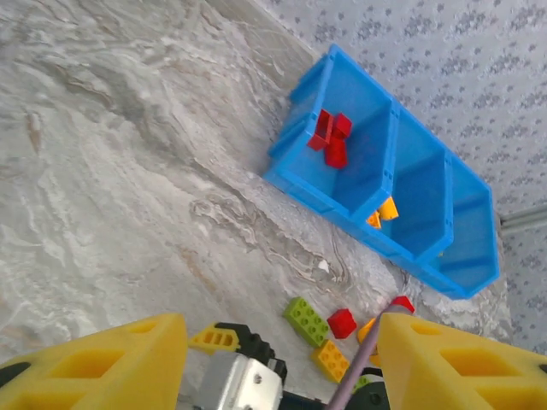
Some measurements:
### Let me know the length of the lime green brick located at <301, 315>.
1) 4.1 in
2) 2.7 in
2

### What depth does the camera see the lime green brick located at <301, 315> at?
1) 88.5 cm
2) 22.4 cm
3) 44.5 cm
3

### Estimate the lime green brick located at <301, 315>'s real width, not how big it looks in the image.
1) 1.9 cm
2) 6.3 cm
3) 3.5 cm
3

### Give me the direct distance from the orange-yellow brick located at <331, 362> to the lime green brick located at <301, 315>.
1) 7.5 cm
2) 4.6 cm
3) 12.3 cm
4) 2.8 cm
1

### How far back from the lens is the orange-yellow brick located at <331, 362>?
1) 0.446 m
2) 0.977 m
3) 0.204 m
1

